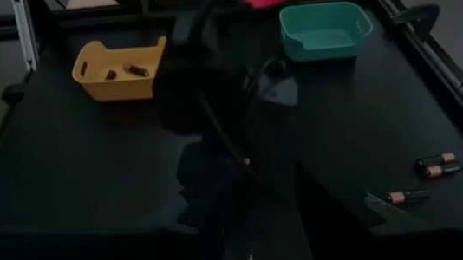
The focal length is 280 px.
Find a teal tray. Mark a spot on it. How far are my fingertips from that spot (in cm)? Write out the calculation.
Where the fingertips would meet: at (262, 168), depth ≈ 10.9 cm
Teal tray: at (325, 29), depth ≈ 56.7 cm
Forward = object depth - fingertip depth = 56.7 - 10.9 = 45.8 cm
Right of the fingertips ≈ 17.4 cm
Down from the fingertips ≈ -20.5 cm
Straight-line distance = √(forward² + right² + down²) = √(45.8² + 17.4² + (-20.5)²) = 53.1 cm
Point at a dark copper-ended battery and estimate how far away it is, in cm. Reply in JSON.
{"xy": [414, 196], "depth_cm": 35.4}
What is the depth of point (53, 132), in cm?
44.8
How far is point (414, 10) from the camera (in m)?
0.550
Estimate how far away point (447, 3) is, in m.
2.091
